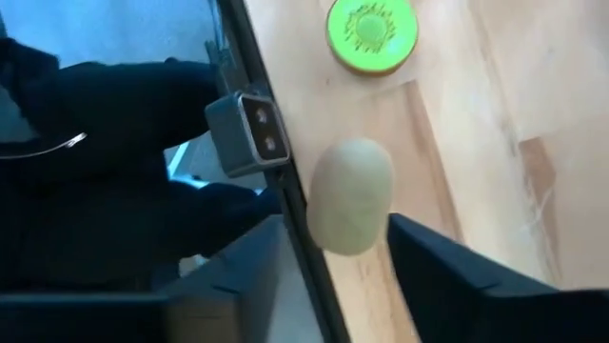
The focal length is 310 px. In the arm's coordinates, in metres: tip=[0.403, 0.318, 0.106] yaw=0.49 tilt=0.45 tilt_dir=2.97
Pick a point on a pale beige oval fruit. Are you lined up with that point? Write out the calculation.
Pale beige oval fruit: pixel (349, 194)
Going straight down, the gripper lands at: (367, 199)
Error right in the picture: about -0.008 m
Error up in the picture: about 0.002 m
Picture right, in the arm's axes = (cos(yaw), sin(yaw)) = (cos(0.49), sin(0.49)) = (0.882, 0.471)
Picture up, in the arm's axes = (-sin(yaw), cos(yaw)) = (-0.471, 0.882)
Move = error right * picture right + error up * picture up = -0.008 * (0.882, 0.471) + 0.002 * (-0.471, 0.882) = (-0.008, -0.002) m
Goal = tip + move = (0.403, 0.318) + (-0.008, -0.002) = (0.395, 0.316) m
Length of the move = sqrt((-0.008)^2 + (-0.002)^2) = 0.008 m
Lined up (within 0.02 m)? 0.008 < 0.02, so yes
